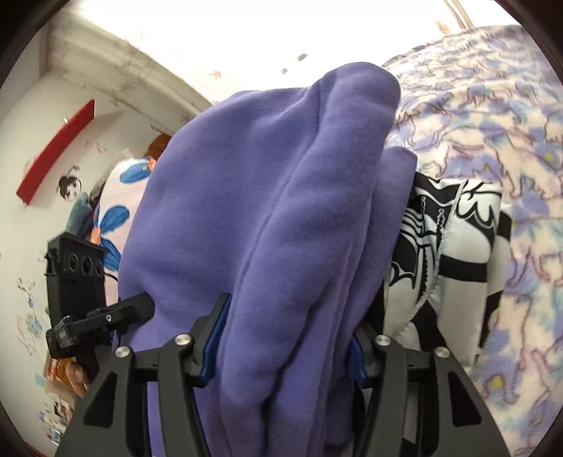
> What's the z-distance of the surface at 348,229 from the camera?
7.5cm
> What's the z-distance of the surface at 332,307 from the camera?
7.8cm
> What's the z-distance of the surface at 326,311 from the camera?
7.7cm
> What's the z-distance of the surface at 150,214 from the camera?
14.4cm
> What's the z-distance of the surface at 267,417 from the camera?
6.7cm
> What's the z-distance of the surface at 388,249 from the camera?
9.7cm
